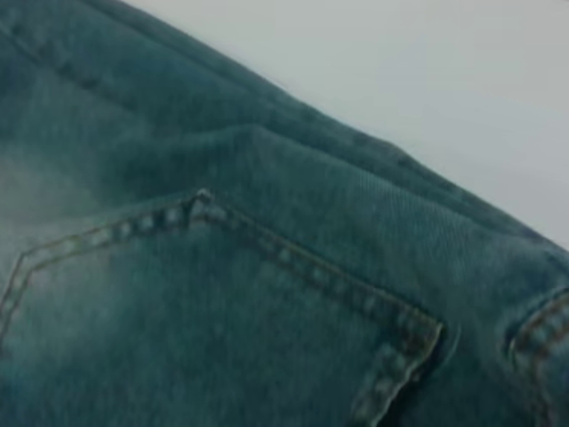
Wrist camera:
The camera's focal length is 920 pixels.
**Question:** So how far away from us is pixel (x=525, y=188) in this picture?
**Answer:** 0.329 m

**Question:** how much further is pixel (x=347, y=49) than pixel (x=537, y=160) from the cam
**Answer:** 0.055 m

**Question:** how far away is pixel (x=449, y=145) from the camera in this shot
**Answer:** 0.347 m

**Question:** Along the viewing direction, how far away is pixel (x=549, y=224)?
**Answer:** 0.317 m

